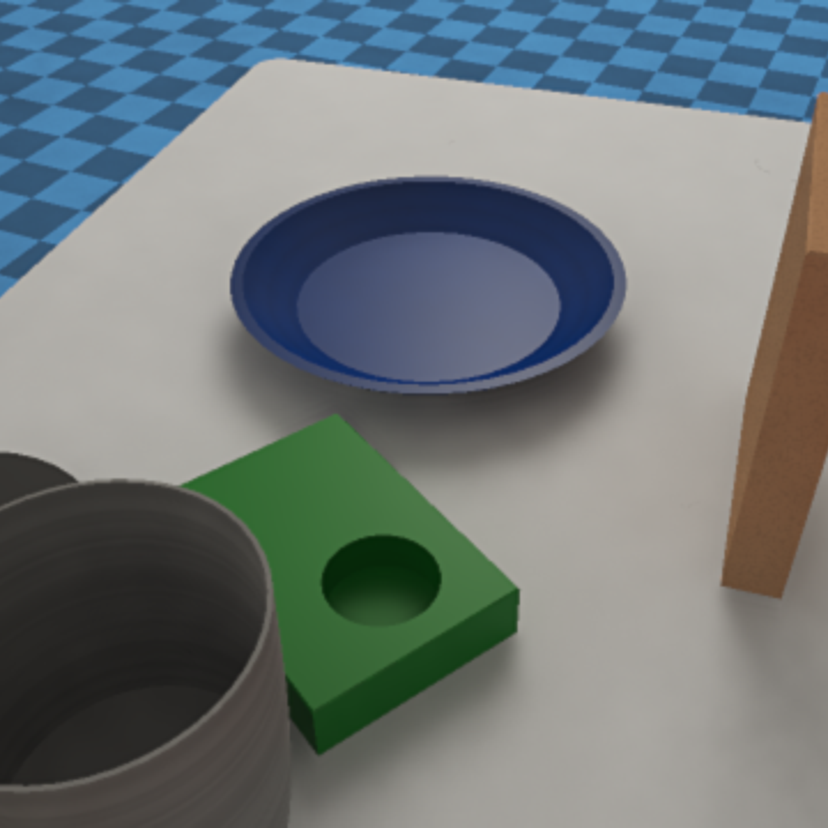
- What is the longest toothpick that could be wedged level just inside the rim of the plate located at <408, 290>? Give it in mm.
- ~131 millimeters
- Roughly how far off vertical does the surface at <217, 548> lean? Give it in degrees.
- ~1°
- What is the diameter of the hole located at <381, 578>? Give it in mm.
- ~30 millimeters
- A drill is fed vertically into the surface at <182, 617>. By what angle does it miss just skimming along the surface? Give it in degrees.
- ~3°
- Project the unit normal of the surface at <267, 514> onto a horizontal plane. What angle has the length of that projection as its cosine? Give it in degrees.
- ~90°
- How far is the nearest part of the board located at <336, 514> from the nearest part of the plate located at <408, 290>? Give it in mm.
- ~13 millimeters
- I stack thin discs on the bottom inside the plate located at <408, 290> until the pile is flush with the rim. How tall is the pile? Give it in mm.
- ~13 millimeters
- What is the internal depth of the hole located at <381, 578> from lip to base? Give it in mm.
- ~12 millimeters
